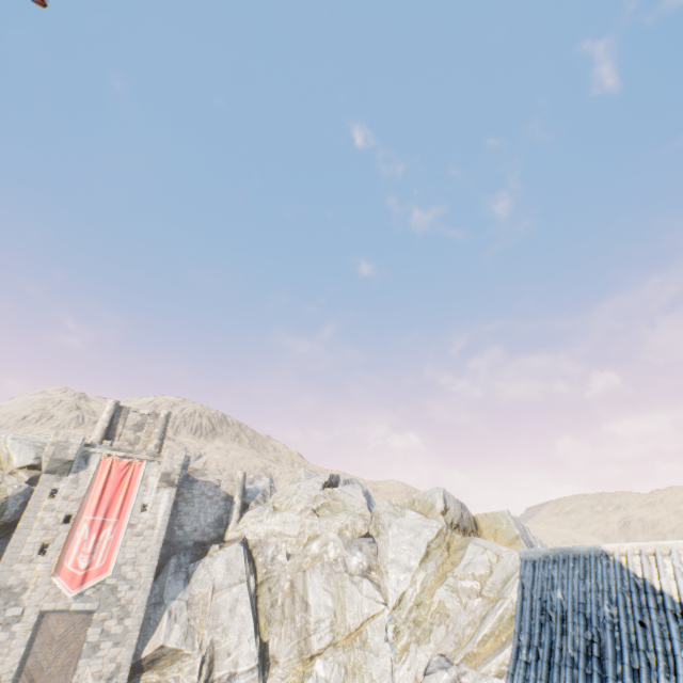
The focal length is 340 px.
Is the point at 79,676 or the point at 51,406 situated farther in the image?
the point at 51,406

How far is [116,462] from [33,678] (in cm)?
1230

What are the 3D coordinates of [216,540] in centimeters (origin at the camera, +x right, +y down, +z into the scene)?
(-1127, 1789, 3069)

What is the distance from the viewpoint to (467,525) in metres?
29.4

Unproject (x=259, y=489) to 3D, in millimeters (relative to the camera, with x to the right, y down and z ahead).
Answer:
(-8629, 15622, 36094)

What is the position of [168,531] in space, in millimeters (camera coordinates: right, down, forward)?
(-14814, 16272, 29172)

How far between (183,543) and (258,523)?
6.40 metres

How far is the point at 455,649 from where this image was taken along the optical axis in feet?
62.7

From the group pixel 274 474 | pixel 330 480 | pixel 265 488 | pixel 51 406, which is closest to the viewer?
pixel 265 488

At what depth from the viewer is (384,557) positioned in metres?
25.8

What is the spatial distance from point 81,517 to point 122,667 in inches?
388

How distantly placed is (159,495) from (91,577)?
6.11 meters

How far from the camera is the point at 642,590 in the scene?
197 inches

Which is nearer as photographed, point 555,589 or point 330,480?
point 555,589

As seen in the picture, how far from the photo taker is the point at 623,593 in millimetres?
5125

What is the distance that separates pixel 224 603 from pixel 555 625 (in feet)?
93.5

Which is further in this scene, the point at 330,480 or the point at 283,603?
the point at 330,480

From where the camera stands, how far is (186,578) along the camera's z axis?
27312mm

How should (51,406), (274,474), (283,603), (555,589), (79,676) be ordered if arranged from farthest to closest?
(51,406) > (274,474) > (283,603) > (79,676) > (555,589)

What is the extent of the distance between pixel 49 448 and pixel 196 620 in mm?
16669

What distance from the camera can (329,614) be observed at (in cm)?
2370

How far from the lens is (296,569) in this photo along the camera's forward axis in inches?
1107

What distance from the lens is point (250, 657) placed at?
76.8 ft
